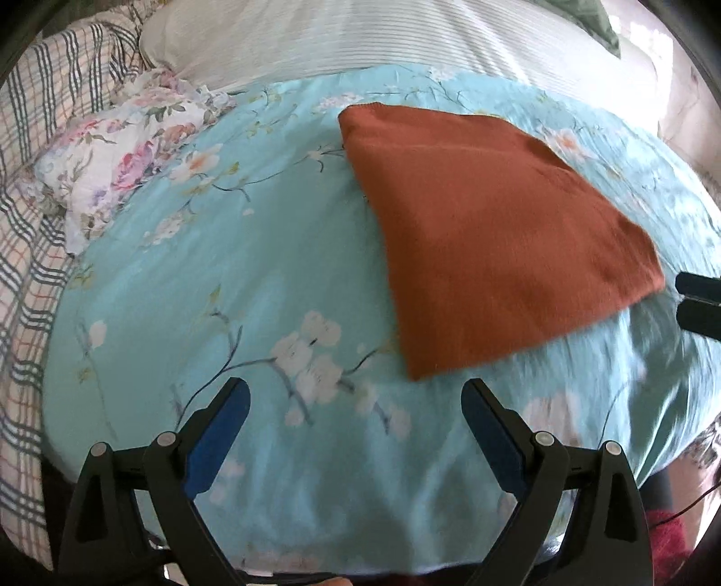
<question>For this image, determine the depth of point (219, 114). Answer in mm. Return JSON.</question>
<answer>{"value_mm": 394}</answer>
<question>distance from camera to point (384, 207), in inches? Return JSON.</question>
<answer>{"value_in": 6.5}</answer>
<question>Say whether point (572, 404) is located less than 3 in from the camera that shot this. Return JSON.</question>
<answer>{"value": false}</answer>
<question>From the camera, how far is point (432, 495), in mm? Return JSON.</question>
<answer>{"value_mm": 104}</answer>
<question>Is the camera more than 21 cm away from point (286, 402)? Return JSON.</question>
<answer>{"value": false}</answer>
